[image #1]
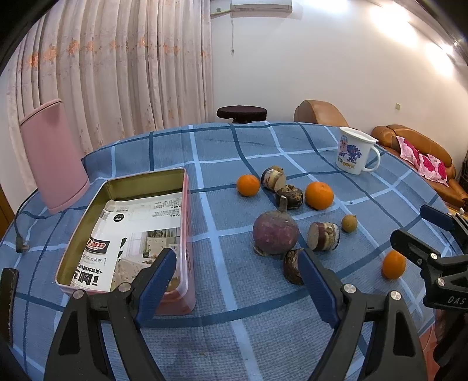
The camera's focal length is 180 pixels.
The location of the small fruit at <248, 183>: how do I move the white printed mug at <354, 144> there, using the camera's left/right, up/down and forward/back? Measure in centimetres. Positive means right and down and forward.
-24.9, +10.0, -5.2

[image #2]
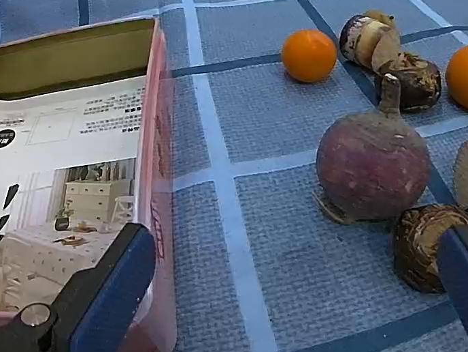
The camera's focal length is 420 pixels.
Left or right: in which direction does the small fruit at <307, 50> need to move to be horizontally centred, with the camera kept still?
left

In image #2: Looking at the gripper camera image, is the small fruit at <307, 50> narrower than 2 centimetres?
No.

